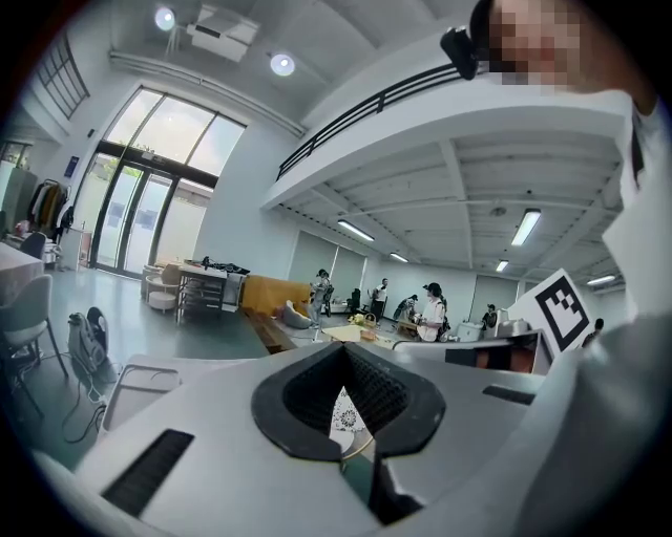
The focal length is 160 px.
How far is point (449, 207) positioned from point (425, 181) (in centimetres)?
66.7

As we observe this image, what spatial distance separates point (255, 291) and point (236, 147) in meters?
3.428

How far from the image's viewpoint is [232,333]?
1904 millimetres

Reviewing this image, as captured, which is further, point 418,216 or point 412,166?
point 418,216

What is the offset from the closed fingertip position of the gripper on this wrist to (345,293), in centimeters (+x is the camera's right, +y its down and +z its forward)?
(22.8, 88.3, 547.4)

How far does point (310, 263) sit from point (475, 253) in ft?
15.001

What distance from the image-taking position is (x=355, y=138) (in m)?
1.300

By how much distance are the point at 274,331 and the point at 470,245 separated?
4195mm

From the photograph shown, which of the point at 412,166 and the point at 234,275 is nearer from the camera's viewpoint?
the point at 412,166

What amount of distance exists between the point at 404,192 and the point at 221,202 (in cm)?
357.6

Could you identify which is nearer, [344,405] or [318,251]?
[344,405]

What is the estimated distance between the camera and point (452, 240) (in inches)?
123.47

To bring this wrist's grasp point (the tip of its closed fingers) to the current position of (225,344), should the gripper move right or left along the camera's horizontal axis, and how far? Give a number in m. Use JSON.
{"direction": "left", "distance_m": 1.395}

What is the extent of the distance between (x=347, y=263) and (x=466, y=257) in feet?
12.342

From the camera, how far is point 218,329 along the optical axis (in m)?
1.832

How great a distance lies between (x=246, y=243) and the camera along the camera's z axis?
3.297 m

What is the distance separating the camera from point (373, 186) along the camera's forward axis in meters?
2.168

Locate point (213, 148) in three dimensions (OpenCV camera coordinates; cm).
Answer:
(-289.6, -274.2, 255.9)

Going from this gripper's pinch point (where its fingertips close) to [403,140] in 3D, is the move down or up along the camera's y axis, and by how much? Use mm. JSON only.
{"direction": "up", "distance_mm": 1051}

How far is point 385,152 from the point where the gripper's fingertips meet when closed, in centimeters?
155.6

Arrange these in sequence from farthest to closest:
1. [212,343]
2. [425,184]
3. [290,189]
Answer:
[290,189]
[425,184]
[212,343]

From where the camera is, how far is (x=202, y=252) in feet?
8.811

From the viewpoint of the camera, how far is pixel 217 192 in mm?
2722

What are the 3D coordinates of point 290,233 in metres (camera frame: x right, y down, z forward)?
(-1.285, -0.884, 4.004)

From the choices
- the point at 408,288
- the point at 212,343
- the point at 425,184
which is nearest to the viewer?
the point at 212,343

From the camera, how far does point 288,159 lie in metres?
3.285

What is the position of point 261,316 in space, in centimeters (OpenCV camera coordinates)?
(-171.4, 109.5, 322.5)
